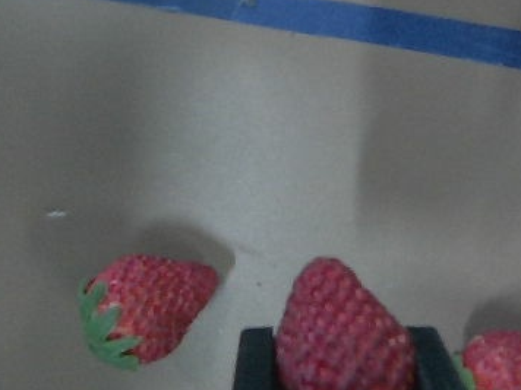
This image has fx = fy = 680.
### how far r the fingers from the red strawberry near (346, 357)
34 millimetres

